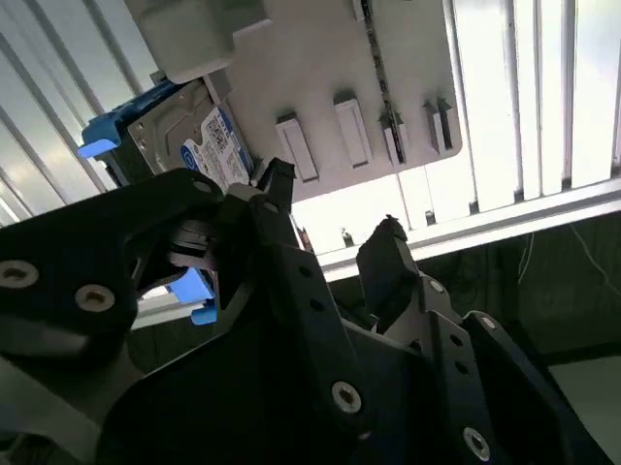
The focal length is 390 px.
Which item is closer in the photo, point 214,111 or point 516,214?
point 214,111

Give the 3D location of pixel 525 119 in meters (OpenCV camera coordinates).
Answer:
(0.174, -0.089, 0.306)

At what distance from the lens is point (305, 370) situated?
6.5 centimetres

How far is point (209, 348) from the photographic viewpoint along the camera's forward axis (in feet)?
0.231

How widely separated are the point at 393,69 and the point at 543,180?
0.170 meters

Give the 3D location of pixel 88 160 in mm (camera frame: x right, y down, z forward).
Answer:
(-193, -62, 336)

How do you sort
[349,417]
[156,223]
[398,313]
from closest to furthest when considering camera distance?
[349,417]
[156,223]
[398,313]

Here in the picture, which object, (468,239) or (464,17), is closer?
(464,17)

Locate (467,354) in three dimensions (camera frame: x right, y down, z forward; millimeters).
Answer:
(37, 28, 88)

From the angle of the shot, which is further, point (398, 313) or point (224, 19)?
point (224, 19)

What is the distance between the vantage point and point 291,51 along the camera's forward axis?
276 millimetres

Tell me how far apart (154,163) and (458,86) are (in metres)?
0.234

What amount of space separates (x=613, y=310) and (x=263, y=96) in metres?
1.783

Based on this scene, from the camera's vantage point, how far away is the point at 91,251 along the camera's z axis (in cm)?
6.9

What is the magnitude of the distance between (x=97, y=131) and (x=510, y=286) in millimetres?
1557

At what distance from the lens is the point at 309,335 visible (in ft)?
0.231

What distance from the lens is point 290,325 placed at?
73 millimetres

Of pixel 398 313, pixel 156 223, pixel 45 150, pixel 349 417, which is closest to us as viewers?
pixel 349 417

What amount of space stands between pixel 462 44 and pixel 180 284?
0.834 feet

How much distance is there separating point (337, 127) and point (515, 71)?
140 millimetres

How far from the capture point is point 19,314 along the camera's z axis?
0.055 meters

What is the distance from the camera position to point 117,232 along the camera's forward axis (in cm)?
7.6

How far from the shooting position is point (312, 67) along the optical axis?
0.924ft
